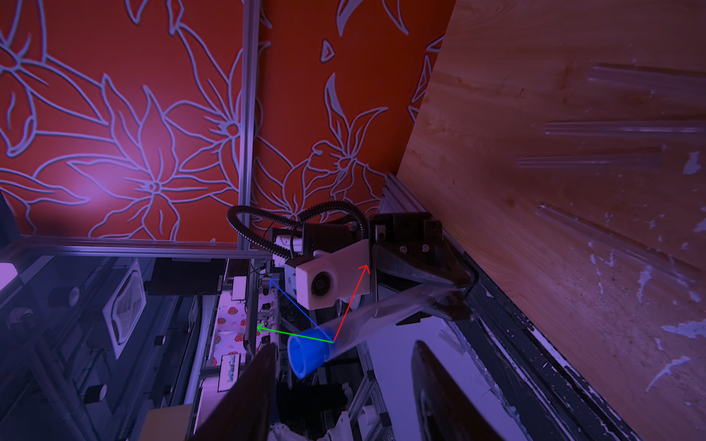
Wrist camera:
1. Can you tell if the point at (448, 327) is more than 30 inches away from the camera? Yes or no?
no
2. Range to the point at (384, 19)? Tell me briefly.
22.6 inches from the camera.
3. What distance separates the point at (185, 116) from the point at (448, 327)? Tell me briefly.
About 28.0 inches.
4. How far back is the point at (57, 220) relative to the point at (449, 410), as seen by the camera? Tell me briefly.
by 21.0 inches
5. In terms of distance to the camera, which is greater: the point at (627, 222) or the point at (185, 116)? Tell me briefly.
It would be the point at (185, 116).
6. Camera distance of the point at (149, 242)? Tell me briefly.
Depth: 26.9 inches.
